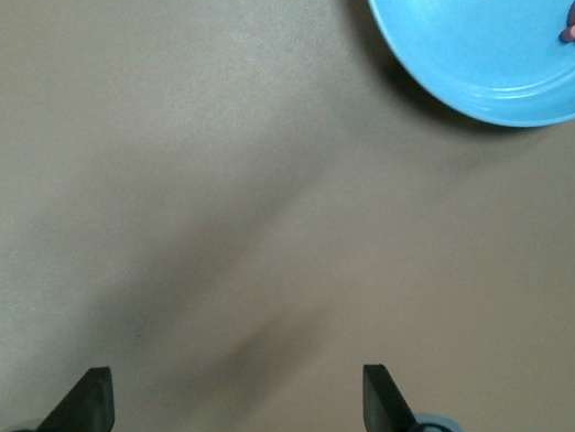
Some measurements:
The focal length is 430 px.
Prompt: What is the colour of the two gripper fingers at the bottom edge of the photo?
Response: The gripper fingers are black.

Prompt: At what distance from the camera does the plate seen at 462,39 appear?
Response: 9.6 inches

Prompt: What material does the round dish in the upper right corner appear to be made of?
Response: The dish appears to be made of plastic.

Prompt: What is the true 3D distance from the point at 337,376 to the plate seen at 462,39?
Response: 8.6 inches

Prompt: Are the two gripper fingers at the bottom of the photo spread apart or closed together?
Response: Spread apart

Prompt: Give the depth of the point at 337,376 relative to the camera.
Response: 11.1 inches

